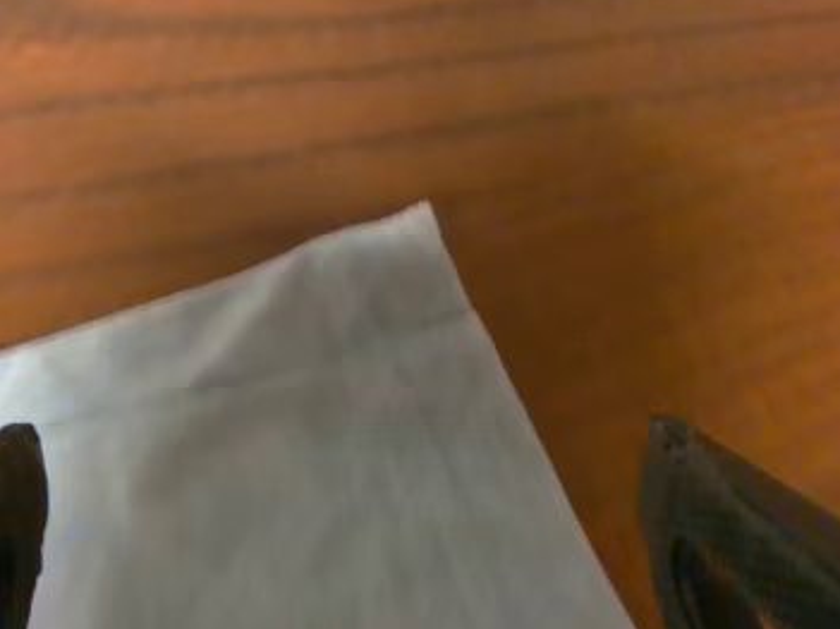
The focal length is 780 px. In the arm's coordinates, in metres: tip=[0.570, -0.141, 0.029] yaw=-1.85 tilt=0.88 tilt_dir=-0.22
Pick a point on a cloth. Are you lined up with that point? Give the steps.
Cloth: at (295, 422)
Going straight down, the gripper lands at: (348, 508)
Gap right in the picture ≈ -0.008 m
Gap up in the picture ≈ 0.013 m
Picture right, in the arm's axes = (cos(yaw), sin(yaw)) = (cos(-1.85), sin(-1.85)) = (-0.276, -0.961)
Picture up, in the arm's axes = (-sin(yaw), cos(yaw)) = (0.961, -0.276)
Move = gap right × picture right + gap up × picture up = -0.008 × (-0.276, -0.961) + 0.013 × (0.961, -0.276) = (0.015, 0.004) m
New position = tip + move = (0.570, -0.141) + (0.015, 0.004) = (0.585, -0.137) m
Length of the move = √(0.015² + 0.004²) = 0.016 m
Lined up (within 0.02 m)? 0.016 < 0.02, so yes
